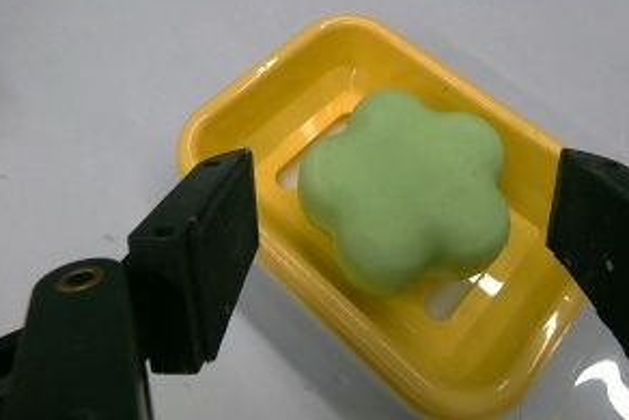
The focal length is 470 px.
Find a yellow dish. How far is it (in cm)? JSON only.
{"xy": [459, 362], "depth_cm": 14.1}
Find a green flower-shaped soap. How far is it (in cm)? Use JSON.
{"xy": [397, 182], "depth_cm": 13.3}
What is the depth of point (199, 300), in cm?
6.8
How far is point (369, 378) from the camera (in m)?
0.150
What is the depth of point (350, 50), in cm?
18.4
